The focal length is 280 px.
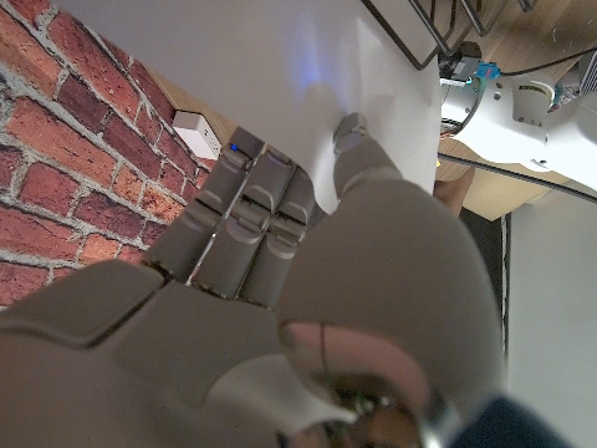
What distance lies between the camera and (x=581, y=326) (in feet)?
4.048

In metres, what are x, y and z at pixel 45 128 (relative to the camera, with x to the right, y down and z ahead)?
(-0.372, -0.129, 0.403)

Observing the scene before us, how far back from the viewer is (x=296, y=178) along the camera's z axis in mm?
120

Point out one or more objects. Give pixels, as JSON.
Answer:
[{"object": "sheet", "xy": [299, 75]}]

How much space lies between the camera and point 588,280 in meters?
1.254

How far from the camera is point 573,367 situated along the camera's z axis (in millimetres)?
1225

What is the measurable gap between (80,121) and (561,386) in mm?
1924

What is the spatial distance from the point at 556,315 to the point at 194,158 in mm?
1751

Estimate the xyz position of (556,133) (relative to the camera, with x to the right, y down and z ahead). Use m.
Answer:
(0.288, -0.093, 0.323)

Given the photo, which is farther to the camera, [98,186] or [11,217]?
[98,186]

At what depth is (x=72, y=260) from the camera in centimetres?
48.4

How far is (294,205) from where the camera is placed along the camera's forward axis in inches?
4.51

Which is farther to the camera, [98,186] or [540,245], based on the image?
[540,245]

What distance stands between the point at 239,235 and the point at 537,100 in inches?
15.50

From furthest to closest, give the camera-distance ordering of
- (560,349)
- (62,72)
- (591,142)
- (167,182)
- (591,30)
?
(560,349), (167,182), (62,72), (591,30), (591,142)

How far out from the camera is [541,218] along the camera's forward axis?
1.599 meters

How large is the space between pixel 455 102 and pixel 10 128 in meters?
0.556

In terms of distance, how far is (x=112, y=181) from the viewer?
53.9 centimetres
